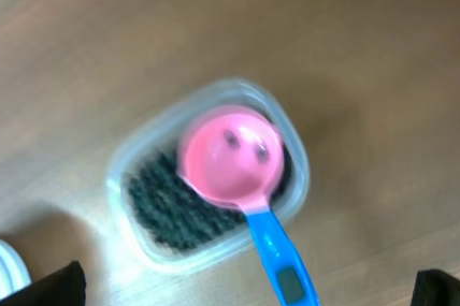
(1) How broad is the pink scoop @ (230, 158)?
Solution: around 77mm
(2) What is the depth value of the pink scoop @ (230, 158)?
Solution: around 251mm
